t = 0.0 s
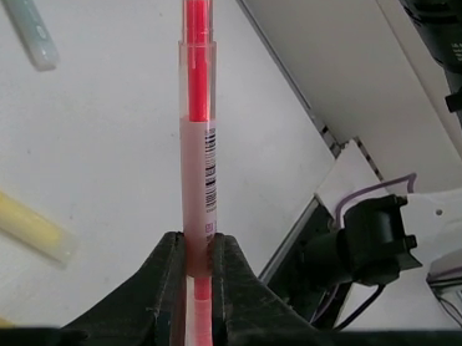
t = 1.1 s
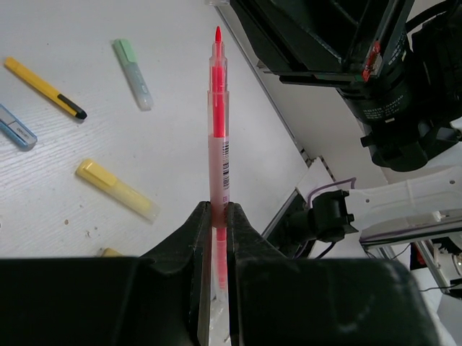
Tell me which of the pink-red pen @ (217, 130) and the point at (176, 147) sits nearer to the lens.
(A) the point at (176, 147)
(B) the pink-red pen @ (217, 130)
(B) the pink-red pen @ (217, 130)
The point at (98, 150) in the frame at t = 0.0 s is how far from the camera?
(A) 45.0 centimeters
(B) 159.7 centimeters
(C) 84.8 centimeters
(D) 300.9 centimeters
(A) 45.0 centimeters
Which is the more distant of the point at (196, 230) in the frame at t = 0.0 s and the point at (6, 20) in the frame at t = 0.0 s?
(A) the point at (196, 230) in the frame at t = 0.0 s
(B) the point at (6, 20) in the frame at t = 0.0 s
(B) the point at (6, 20) in the frame at t = 0.0 s
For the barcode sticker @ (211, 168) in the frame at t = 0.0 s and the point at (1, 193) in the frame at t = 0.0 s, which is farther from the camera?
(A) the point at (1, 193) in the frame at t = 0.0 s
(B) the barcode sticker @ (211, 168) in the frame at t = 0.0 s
(A) the point at (1, 193) in the frame at t = 0.0 s
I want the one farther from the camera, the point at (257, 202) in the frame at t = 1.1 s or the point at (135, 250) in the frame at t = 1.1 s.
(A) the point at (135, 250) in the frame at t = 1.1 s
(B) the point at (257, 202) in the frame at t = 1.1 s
(B) the point at (257, 202) in the frame at t = 1.1 s
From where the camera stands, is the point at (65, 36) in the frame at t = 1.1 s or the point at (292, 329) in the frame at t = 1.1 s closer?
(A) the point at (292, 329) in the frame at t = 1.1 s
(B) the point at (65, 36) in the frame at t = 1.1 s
(A) the point at (292, 329) in the frame at t = 1.1 s
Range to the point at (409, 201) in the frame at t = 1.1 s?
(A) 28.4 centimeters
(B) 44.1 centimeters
(B) 44.1 centimeters
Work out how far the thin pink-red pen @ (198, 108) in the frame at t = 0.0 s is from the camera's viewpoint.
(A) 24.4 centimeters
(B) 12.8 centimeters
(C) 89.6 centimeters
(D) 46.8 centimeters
(B) 12.8 centimeters
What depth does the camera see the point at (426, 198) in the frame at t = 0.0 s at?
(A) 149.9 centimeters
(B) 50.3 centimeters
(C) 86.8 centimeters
(B) 50.3 centimeters
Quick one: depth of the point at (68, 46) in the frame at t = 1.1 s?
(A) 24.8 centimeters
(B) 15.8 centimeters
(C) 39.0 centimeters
(C) 39.0 centimeters
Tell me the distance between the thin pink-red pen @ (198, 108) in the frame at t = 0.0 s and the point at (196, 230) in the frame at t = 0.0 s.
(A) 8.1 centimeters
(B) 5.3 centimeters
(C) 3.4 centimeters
(C) 3.4 centimeters
